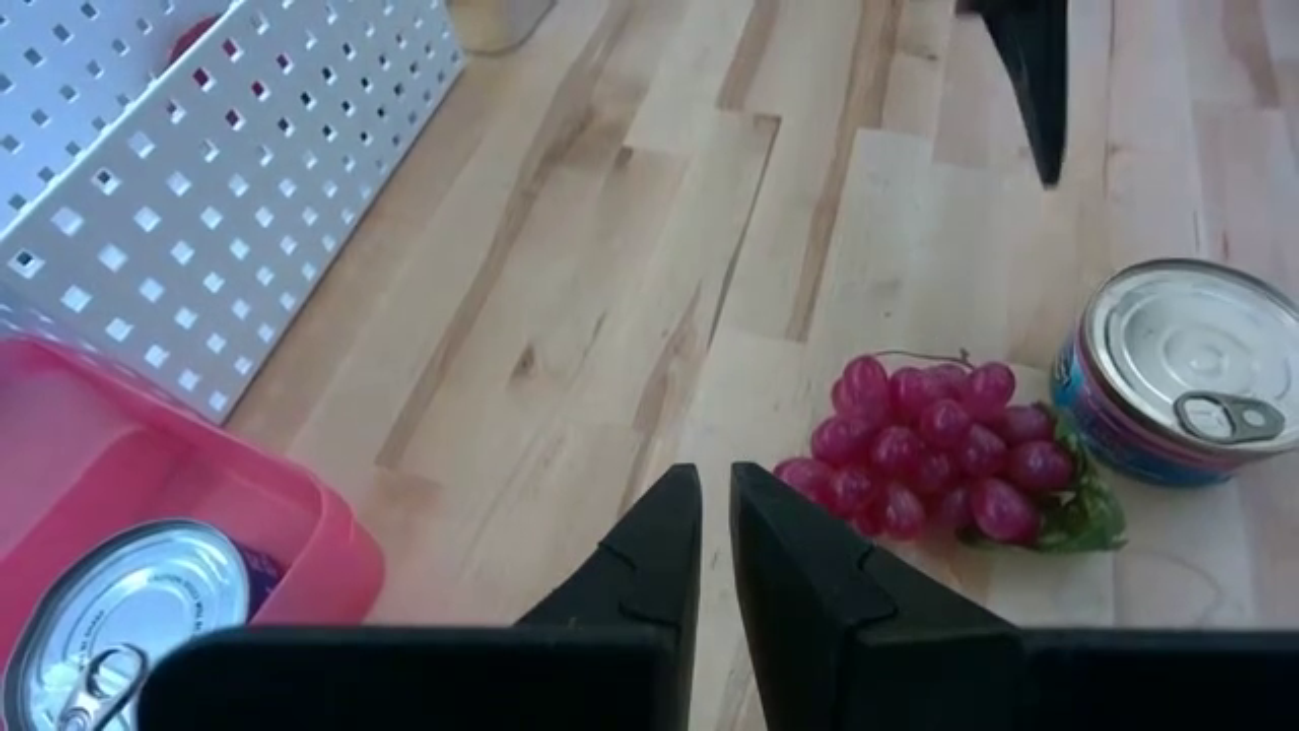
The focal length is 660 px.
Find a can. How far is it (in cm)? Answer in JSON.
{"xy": [1174, 372], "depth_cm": 24.5}
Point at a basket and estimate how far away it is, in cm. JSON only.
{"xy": [195, 169], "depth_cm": 27.2}
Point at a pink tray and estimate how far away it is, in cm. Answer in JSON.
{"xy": [114, 463], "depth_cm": 30.8}
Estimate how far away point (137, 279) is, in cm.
25.8
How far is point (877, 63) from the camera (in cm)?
41.0
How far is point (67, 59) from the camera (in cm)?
33.8
